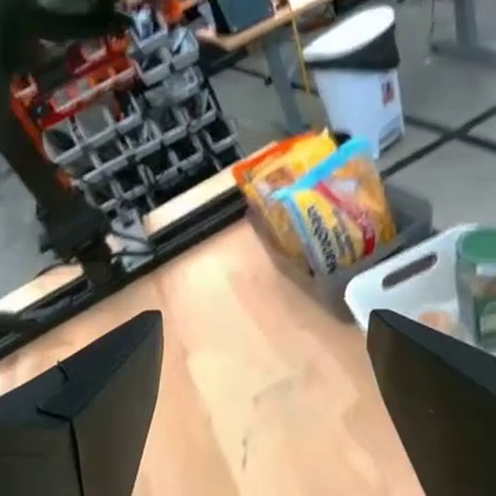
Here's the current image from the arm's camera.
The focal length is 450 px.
- fingertip-to-packet located at x=336, y=207 distance: 0.383 metres
- fingertip-to-green-lidded container located at x=492, y=277 distance: 0.291 metres
- fingertip-to-lid located at x=489, y=248 distance: 0.296 metres
